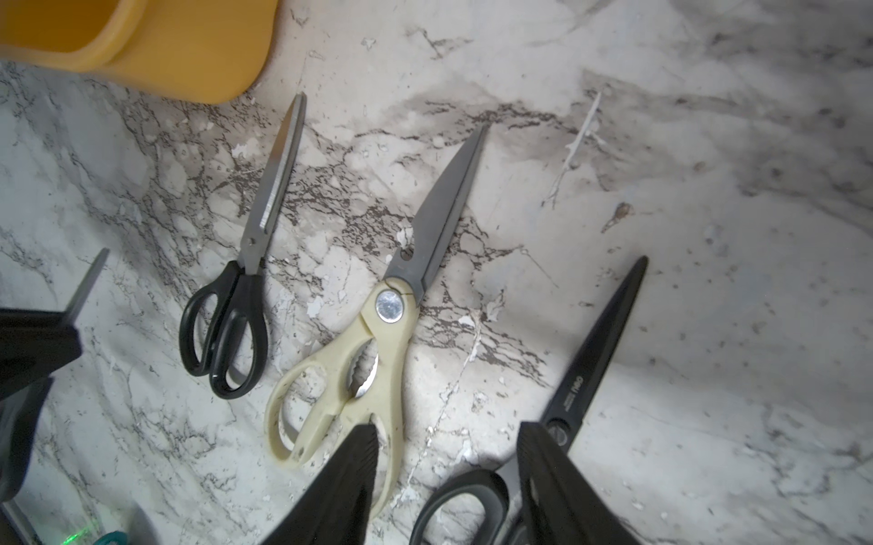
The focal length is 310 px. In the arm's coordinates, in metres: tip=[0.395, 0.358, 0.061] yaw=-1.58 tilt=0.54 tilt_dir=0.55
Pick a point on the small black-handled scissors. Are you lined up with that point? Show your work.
Small black-handled scissors: at (238, 286)
Going straight down, the gripper lands at: (469, 388)
Error right in the image ≈ -0.130 m
Error up in the image ≈ 0.041 m
Image right, in the arm's axes = (cos(yaw), sin(yaw)) = (cos(-1.58), sin(-1.58)) = (-0.009, -1.000)
Image up, in the arm's axes = (-sin(yaw), cos(yaw)) = (1.000, -0.009)
Move = error right · image right + error up · image up = -0.130 · (-0.009, -1.000) + 0.041 · (1.000, -0.009) = (0.042, 0.130) m
Goal = tip + move = (0.395, 0.358) + (0.042, 0.130) = (0.437, 0.488) m
Distance to move = √(0.042² + 0.130²) = 0.137 m
Lined up (within 0.02 m)? 0.137 ≥ 0.02, so no
